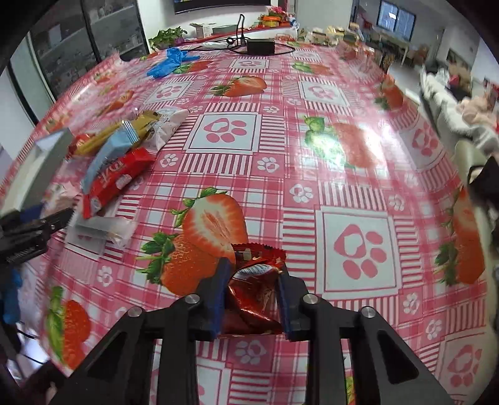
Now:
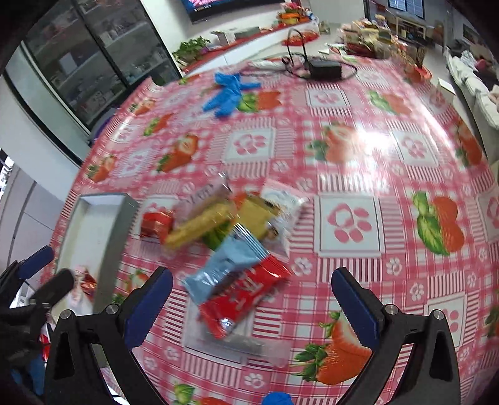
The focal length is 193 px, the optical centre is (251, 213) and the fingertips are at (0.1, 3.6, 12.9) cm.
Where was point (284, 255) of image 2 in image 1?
[154, 149]
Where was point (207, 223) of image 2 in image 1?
[109, 131]
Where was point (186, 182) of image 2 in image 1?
[113, 119]
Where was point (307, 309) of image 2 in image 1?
[163, 195]
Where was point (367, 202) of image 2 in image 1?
[248, 117]
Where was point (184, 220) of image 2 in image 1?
[96, 134]
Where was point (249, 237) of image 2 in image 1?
[130, 128]
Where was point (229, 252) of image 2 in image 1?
[113, 141]
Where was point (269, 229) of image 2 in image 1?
[149, 130]
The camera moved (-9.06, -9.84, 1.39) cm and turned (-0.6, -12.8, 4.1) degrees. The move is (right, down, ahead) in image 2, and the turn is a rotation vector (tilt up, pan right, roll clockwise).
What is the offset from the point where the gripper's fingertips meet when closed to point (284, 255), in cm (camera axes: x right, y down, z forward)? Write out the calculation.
Same point in image 1: (154, 149)
Lens distortion: too large to triangulate
Estimated depth ≈ 17.3 cm
Right of the camera = (x - centre x) × depth / focal length = (284 - 251) × 17.3 / 193 = 3.0 cm
Down from the camera = (y - centre y) × depth / focal length = (255 - 213) × 17.3 / 193 = 3.8 cm
Offset = (right, down, depth) - fingertips = (3.0, 3.8, 17.3) - (0.1, 3.6, 12.9) = (2.9, 0.2, 4.4) cm
Between the fingers? no
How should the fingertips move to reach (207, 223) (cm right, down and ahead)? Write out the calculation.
Same point in image 1: (109, 131)
Lens distortion: too large to triangulate
Estimated depth ≈ 18.4 cm
Right of the camera = (x - centre x) × depth / focal length = (207 - 251) × 18.4 / 193 = -4.2 cm
Down from the camera = (y - centre y) × depth / focal length = (223 - 213) × 18.4 / 193 = 1.0 cm
Offset = (right, down, depth) - fingertips = (-4.2, 1.0, 18.4) - (0.1, 3.6, 12.9) = (-4.3, -2.6, 5.5) cm
Between the fingers? no
